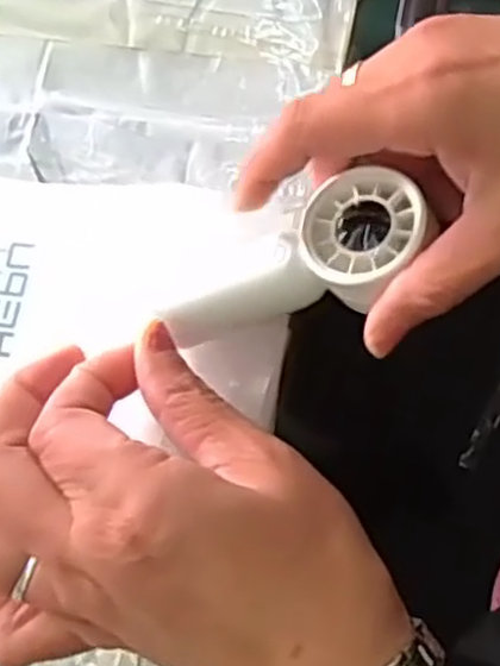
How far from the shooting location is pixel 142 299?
34.1 centimetres

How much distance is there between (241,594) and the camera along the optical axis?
0.819ft

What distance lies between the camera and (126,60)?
0.381 meters

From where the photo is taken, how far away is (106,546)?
0.252 meters

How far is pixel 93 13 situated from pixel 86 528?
243mm

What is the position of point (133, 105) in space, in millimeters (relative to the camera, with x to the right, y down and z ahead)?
(-52, -104, 377)

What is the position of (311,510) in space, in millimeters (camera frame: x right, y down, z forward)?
(20, 51, 260)

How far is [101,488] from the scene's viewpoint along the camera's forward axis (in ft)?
0.848

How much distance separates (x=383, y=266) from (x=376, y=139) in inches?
1.98

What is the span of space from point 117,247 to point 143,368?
76 millimetres

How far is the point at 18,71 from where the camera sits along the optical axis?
38.7cm

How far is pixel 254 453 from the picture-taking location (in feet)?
0.900

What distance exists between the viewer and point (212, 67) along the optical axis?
0.373m

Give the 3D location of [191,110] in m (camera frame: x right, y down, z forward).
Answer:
(-0.027, -0.101, 0.373)

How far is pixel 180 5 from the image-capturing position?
14.93 inches

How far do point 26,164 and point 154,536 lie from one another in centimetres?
19.6
